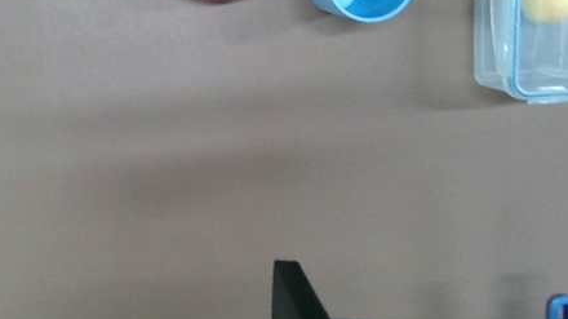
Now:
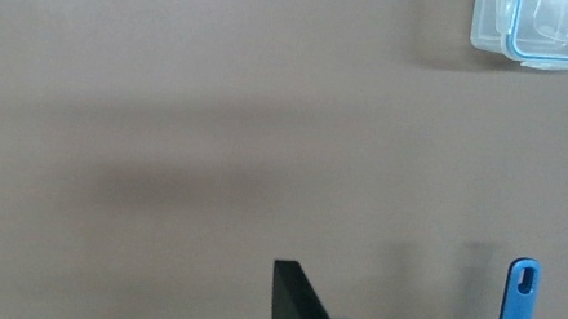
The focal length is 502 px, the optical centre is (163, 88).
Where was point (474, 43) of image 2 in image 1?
[479, 81]
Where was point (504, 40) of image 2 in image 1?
[506, 81]
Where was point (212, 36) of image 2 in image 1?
[220, 107]
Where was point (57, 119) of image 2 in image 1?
[81, 202]
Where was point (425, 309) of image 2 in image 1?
out of view
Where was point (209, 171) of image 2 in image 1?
[234, 235]
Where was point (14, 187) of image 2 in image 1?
[48, 272]
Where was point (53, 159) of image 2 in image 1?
[82, 241]
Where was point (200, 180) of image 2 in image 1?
[226, 245]
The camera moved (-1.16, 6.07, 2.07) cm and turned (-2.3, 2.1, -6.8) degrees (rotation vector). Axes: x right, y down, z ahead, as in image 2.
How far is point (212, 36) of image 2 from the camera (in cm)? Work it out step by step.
In image 1: (220, 107)
Lens distortion: small
With the camera's turn undone = (220, 107) rotated by (2.3, -2.1, 6.8) degrees = (200, 92)
Disparity in y = 92 - 36 = 56 px
Pixels from centre = 92 - 88 = 4 px
Depth = (focal length * move down - pixels from centre * move ahead) / disparity = (502 * 6.07 - 4 * 2.07) / 56 = (3047.14 - 8.28) / 56 = 3038.86 / 56 = 54.3 cm
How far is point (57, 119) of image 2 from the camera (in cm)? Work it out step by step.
In image 1: (81, 202)
Lens distortion: small
With the camera's turn undone = (81, 202) rotated by (2.3, -2.1, 6.8) degrees = (51, 170)
Disparity in y = 170 - 119 = 51 px
Pixels from centre = 170 - 88 = 82 px
Depth = (focal length * move down - pixels from centre * move ahead) / disparity = (502 * 6.07 - 82 * 2.07) / 51 = (3047.14 - 169.74) / 51 = 2877.4 / 51 = 56.4 cm
